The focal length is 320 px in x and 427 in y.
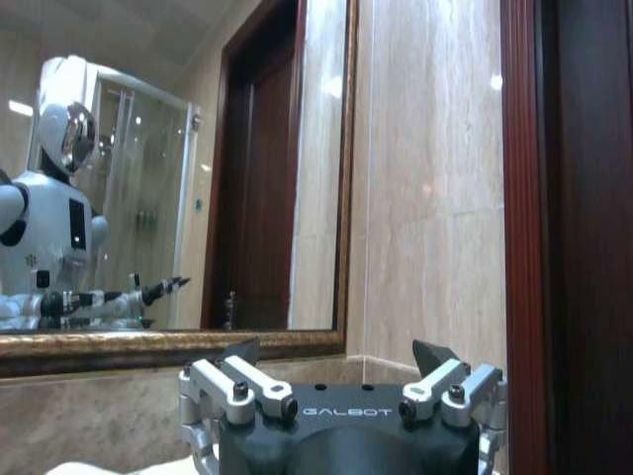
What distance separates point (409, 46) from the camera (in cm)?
90.3

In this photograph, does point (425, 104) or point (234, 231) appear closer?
point (425, 104)

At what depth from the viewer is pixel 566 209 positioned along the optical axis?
0.661 metres

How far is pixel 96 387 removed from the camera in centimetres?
47.6

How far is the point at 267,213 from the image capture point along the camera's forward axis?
1.490 meters

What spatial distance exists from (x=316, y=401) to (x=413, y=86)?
2.871 feet

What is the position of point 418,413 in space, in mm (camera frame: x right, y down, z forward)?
(36, 47, 116)

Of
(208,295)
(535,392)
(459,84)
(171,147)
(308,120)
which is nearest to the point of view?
(535,392)

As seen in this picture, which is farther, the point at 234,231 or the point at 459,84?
the point at 234,231

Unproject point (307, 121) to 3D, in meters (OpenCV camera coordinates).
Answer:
(-0.050, -0.325, 1.177)

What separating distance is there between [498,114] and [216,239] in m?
1.347

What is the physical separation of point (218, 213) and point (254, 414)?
5.404ft

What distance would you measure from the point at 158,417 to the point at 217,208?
122.8cm

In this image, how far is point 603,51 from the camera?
65.1cm

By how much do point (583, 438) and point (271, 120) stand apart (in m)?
1.409

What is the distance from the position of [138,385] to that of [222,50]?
1688 mm

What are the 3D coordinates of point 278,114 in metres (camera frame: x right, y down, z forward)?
(-0.200, -0.444, 1.517)

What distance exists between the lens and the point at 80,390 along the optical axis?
464mm

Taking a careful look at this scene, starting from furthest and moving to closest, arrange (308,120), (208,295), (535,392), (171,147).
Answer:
(171,147) > (208,295) > (308,120) > (535,392)

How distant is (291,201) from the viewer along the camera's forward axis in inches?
44.59

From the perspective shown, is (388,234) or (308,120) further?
(308,120)

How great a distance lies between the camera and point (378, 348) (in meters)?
0.841

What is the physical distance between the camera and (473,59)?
2.513 feet
